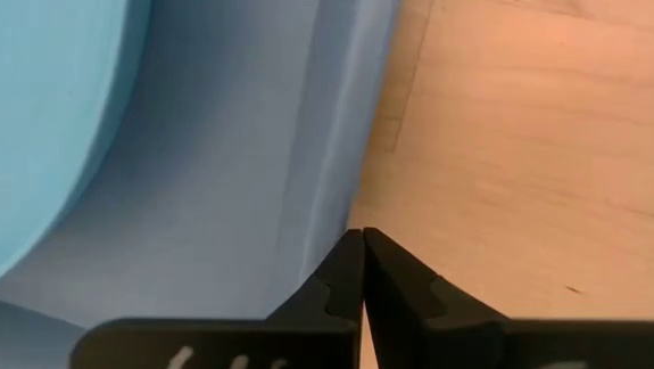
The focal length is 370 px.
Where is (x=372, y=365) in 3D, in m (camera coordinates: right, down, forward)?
(0.016, 0.064, 0.131)

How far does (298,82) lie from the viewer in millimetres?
108

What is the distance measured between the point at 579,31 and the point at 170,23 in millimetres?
116

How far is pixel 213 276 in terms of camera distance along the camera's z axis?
0.134 meters

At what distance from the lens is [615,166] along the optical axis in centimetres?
10.3

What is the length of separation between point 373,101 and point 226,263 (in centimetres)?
7.6

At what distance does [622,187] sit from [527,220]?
0.027 m

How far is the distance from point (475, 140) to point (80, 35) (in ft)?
0.416

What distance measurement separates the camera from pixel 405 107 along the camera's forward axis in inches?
4.25

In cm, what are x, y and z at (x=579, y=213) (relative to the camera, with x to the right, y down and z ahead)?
(7.4, 0.9, 10.8)

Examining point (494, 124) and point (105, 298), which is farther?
point (105, 298)

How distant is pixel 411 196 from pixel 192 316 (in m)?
0.095

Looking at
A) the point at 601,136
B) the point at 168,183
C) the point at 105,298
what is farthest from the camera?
the point at 105,298

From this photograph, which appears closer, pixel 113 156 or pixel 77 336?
pixel 113 156

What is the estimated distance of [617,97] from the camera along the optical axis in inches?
3.87

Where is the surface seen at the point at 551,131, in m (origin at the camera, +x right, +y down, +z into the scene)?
(0.063, -0.015, 0.103)

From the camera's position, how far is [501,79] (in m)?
0.101

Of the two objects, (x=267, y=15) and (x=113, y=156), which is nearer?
(x=267, y=15)

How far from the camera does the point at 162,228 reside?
0.133 meters

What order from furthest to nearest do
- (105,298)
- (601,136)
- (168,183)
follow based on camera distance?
(105,298) > (168,183) > (601,136)

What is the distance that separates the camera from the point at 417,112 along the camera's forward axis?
108 mm

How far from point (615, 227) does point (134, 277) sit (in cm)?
16.4

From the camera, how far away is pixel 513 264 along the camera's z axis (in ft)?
0.379
